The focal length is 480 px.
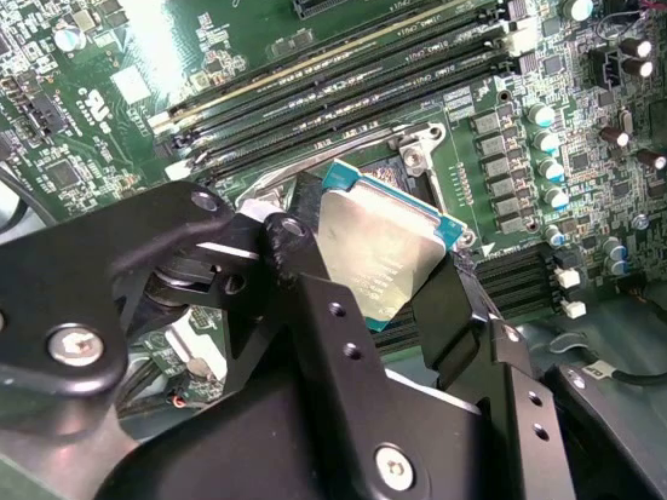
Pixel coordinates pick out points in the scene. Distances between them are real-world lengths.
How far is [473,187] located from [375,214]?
100 millimetres

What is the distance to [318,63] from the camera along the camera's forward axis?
0.199 metres

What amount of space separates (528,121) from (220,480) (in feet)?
0.657

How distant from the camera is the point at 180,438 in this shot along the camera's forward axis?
0.060 m

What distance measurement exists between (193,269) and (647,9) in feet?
0.648

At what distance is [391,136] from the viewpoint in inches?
8.33

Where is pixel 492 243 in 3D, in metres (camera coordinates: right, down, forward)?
(0.079, -0.003, 0.238)

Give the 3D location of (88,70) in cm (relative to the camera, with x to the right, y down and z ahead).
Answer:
(-10.3, -7.6, 20.5)

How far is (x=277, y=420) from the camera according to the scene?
0.069 metres

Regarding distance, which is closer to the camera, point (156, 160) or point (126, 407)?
point (156, 160)

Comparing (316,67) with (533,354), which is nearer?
(316,67)

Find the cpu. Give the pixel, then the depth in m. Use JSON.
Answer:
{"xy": [384, 254], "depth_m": 0.148}

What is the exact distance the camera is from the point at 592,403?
0.098m

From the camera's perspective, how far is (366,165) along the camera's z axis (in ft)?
0.716

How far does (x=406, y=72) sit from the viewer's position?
0.199m

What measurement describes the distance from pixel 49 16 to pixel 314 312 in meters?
0.189

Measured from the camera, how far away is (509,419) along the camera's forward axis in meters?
0.084

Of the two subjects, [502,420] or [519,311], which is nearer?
[502,420]
